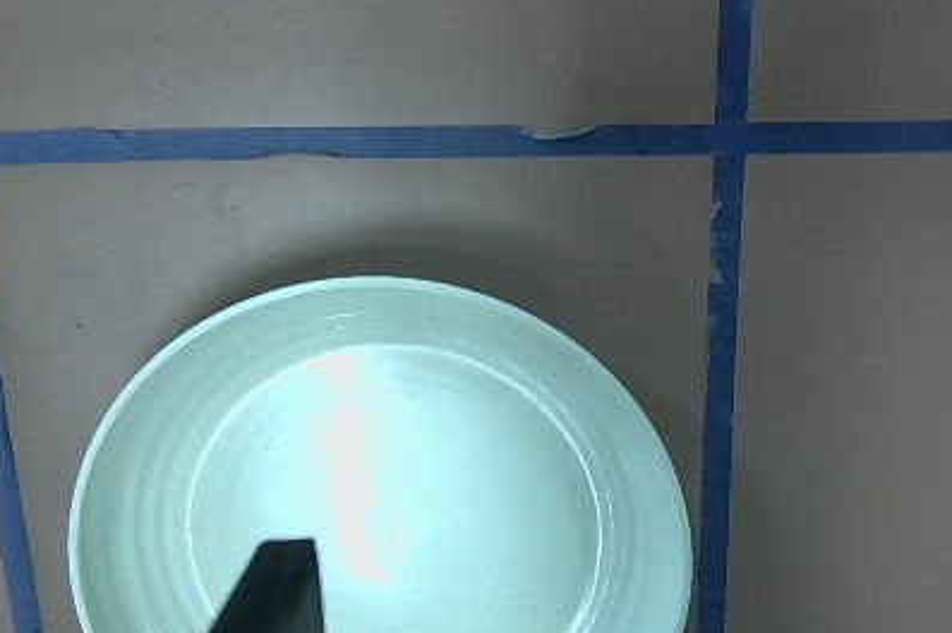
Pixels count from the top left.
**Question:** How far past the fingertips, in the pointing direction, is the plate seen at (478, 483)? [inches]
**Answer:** 7.9

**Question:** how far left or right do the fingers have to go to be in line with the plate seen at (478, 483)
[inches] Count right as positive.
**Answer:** -1.9

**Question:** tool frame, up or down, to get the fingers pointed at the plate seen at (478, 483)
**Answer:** down

